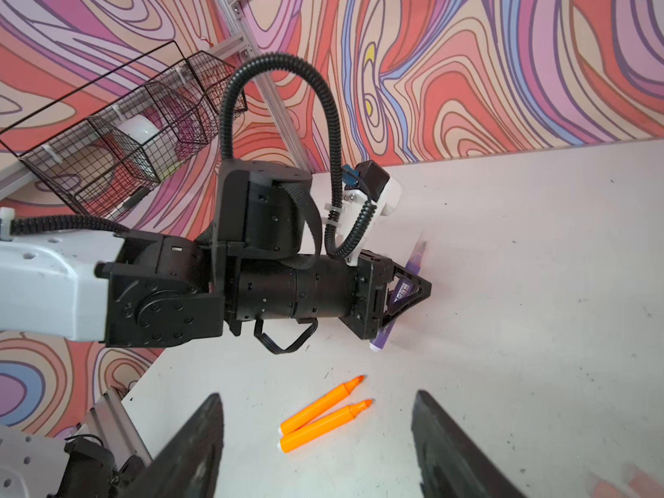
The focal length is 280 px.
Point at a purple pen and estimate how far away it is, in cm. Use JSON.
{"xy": [402, 289], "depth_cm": 30.0}
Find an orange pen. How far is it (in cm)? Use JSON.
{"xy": [344, 416], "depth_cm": 33.3}
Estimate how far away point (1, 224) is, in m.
0.176
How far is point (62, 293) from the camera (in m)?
0.171
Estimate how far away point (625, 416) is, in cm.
24.0
